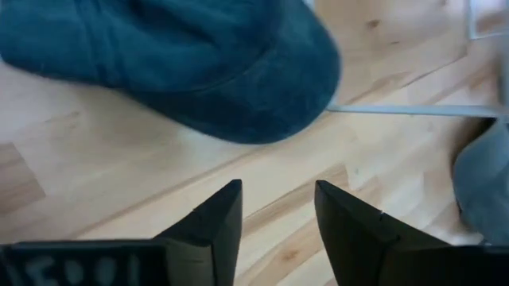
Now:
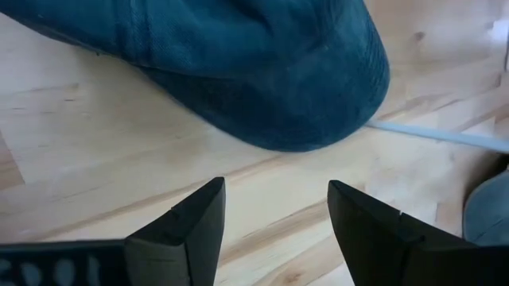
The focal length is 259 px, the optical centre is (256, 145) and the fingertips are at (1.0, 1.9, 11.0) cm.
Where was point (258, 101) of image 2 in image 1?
[225, 104]
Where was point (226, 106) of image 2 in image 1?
[200, 112]
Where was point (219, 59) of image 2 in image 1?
[182, 76]
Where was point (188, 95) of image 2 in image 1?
[167, 108]
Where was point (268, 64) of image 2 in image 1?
[224, 74]
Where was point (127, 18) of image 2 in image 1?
[105, 57]
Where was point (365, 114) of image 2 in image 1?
[322, 100]
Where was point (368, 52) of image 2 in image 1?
[315, 48]
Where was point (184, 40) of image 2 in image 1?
[152, 67]
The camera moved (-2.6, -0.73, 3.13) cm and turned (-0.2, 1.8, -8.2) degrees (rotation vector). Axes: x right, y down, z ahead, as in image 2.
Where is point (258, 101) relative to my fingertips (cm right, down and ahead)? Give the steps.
Same point in image 1: (225, 104)
Lens distortion: small
Without the rotation = (225, 104) rotated by (0.2, -1.8, 8.2) degrees = (223, 98)
Shift in x = 223 - 258 = -35 px
Pixels from centre = 223 - 256 = -33 px
Depth = (focal length × move right - pixels from centre × move ahead) / shift = (259 × (-2.6) - (-33) × 3.13) / (-35) = (-673.4 - (-103.29)) / (-35) = -570.11 / (-35) = 16.3 cm
Right of the camera = (x - centre x) × depth / focal length = (258 - 256) × 16.3 / 259 = 0.1 cm
Down from the camera = (y - centre y) × depth / focal length = (101 - 145) × 16.3 / 259 = -2.8 cm
Offset = (right, down, depth) - fingertips = (0.1, -2.8, 16.3) - (1.0, 1.9, 11.0) = (-0.9, -4.7, 5.3) cm
Between the fingers? no
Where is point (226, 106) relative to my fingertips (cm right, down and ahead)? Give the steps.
Same point in image 1: (200, 112)
Lens distortion: small
Without the rotation = (200, 112) rotated by (0.2, -1.8, 8.2) degrees = (197, 103)
Shift in x = 197 - 226 = -29 px
Pixels from centre = 197 - 256 = -59 px
Depth = (focal length × move right - pixels from centre × move ahead) / shift = (259 × (-2.6) - (-59) × 3.13) / (-29) = (-673.4 - (-184.67)) / (-29) = -488.73 / (-29) = 16.9 cm
Right of the camera = (x - centre x) × depth / focal length = (226 - 256) × 16.9 / 259 = -2.0 cm
Down from the camera = (y - centre y) × depth / focal length = (106 - 145) × 16.9 / 259 = -2.5 cm
Offset = (right, down, depth) - fingertips = (-2.0, -2.5, 16.9) - (1.0, 1.9, 11.0) = (-3.0, -4.4, 5.9) cm
Between the fingers? no
